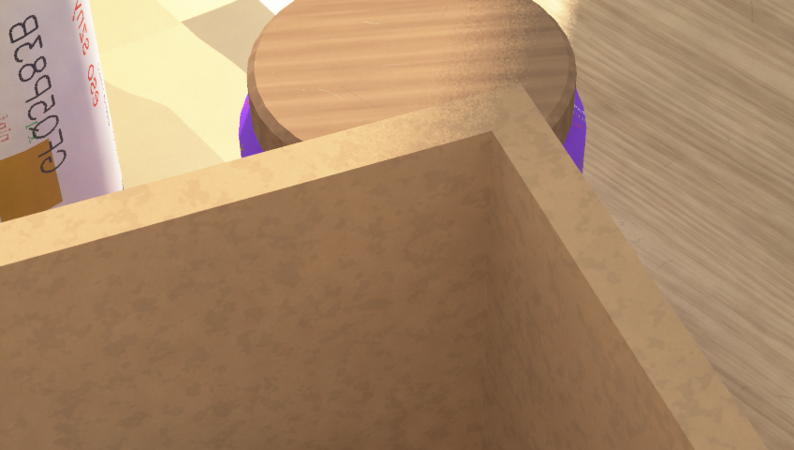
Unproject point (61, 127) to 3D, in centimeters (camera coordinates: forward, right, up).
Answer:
(44.8, -9.1, 2.6)

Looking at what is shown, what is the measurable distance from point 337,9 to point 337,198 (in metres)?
0.113

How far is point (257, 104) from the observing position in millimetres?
398

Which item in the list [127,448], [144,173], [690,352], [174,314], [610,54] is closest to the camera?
[690,352]

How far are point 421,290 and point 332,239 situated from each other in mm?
29

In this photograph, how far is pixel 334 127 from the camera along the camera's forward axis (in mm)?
390

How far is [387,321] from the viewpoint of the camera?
0.350m

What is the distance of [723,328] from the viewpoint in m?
0.511

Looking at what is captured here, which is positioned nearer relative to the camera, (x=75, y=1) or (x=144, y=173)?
(x=75, y=1)

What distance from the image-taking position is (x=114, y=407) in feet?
1.106

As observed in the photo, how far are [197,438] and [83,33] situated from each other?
14.1cm

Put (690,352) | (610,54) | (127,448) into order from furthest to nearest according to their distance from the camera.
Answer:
(610,54)
(127,448)
(690,352)

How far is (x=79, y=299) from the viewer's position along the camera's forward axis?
313mm

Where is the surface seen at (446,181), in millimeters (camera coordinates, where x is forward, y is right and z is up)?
(328, 10, 9)

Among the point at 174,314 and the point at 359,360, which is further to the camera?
the point at 359,360

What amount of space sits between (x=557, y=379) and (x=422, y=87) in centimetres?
10.0

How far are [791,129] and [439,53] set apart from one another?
8.25 inches

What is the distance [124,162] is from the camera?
0.568m

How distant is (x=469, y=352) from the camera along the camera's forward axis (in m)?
0.368

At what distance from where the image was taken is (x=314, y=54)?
40.9 centimetres

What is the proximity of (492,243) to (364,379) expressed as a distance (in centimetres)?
4.4

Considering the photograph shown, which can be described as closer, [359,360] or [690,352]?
[690,352]

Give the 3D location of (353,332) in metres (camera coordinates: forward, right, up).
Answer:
(0.349, -0.009, -0.023)
